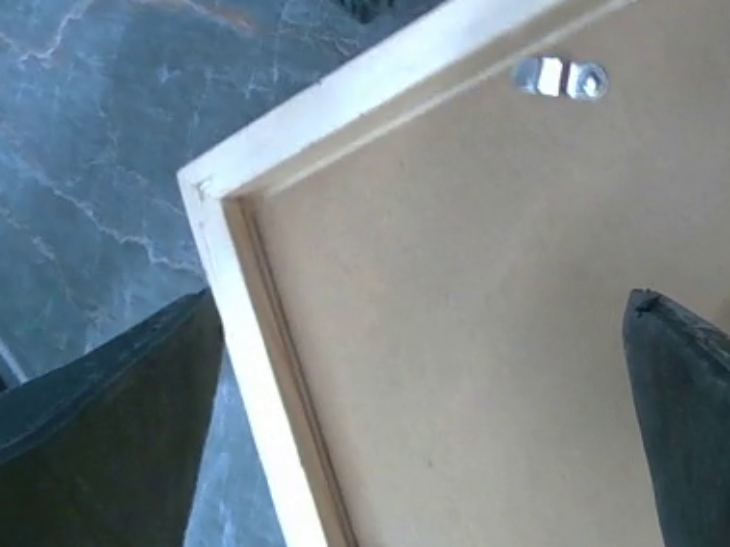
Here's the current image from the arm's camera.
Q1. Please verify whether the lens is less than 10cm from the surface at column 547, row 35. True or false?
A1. False

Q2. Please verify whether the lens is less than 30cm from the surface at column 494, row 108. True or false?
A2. True

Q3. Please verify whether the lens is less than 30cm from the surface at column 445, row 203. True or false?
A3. True

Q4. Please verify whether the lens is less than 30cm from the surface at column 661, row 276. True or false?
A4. True

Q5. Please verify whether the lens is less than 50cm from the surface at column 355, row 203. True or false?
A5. True

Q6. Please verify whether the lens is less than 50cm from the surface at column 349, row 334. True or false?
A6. True

